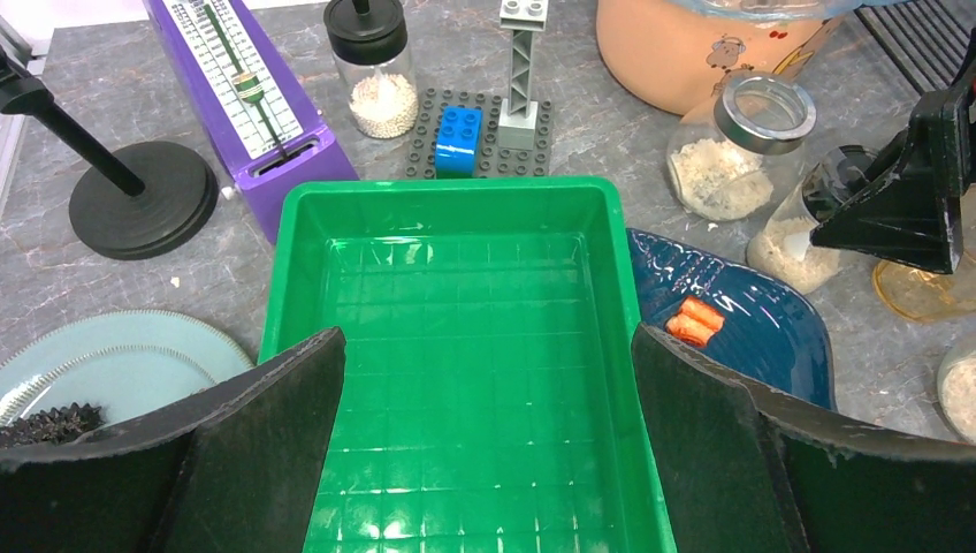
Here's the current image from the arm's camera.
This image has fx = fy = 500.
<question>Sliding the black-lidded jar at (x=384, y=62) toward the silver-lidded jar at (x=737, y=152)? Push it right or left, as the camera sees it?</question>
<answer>right</answer>
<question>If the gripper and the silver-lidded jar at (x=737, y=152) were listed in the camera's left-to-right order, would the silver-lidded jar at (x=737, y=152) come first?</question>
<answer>no</answer>
